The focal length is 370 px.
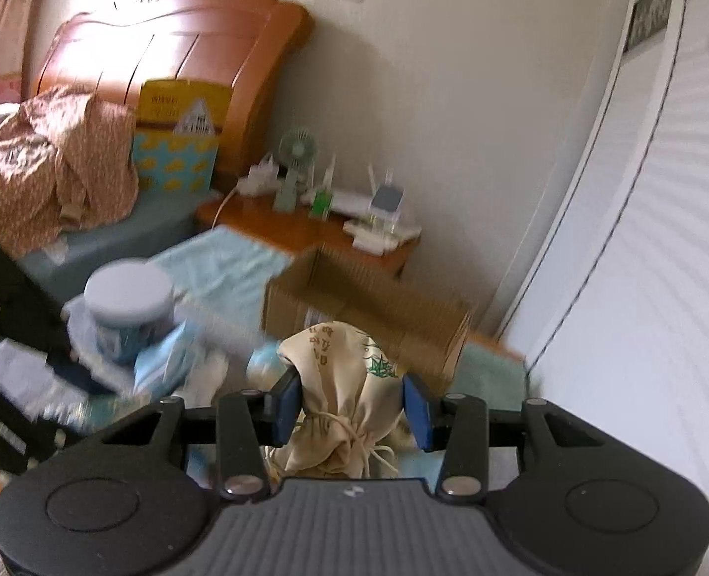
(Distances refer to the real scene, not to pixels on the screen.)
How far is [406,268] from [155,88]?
2.940 feet

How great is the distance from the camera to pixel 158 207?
84.5 centimetres

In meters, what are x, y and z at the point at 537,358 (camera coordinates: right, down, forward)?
(0.287, 0.110, 0.522)

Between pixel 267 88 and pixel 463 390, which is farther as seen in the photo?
pixel 267 88

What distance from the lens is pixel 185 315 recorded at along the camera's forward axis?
0.42m

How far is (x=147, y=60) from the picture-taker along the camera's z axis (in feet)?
3.39

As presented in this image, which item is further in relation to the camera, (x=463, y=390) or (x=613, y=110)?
(x=613, y=110)

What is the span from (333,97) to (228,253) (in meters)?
0.69

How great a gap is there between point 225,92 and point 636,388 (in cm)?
103.1

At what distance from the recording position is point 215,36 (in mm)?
935

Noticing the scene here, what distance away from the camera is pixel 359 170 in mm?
1071

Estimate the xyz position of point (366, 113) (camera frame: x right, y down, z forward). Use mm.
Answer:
(34, -510, 999)

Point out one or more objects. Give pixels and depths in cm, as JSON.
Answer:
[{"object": "cream drawstring pouch", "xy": [342, 379], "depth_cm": 13.0}]

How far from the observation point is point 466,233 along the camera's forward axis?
1.03 metres

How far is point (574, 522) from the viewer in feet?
0.14

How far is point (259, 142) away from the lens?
100.1cm

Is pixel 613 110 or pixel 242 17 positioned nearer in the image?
pixel 613 110

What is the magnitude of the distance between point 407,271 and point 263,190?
498mm
